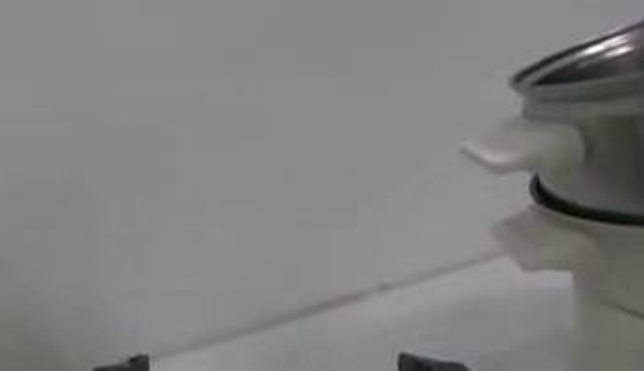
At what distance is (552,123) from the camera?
1.134ft

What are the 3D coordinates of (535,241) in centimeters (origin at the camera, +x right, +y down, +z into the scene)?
(12.1, 3.3, 37.5)

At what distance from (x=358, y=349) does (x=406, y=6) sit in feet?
1.168

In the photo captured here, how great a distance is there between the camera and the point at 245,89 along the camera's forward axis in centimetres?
68.1

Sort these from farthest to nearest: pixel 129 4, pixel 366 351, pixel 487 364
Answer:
1. pixel 129 4
2. pixel 366 351
3. pixel 487 364

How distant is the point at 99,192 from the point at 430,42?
400 mm

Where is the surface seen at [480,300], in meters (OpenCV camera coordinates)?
(0.154, 0.114, 0.636)

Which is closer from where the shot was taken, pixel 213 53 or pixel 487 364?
pixel 487 364

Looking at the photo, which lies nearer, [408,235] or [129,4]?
[129,4]

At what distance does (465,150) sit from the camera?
15.39 inches

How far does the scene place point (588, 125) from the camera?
324 mm

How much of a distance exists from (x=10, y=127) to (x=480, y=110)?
0.522 m

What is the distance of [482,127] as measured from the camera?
706mm

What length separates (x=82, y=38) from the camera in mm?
661

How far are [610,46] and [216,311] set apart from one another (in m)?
0.479

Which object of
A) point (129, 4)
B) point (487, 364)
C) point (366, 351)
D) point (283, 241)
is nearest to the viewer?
point (487, 364)

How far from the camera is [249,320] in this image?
72.7cm

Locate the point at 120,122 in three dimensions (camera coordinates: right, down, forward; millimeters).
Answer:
(-226, -71, 678)

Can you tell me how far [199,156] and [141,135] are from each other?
70mm

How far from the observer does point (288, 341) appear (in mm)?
663

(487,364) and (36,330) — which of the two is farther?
(36,330)

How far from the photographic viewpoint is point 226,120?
685 mm

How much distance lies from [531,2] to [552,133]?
0.391 m
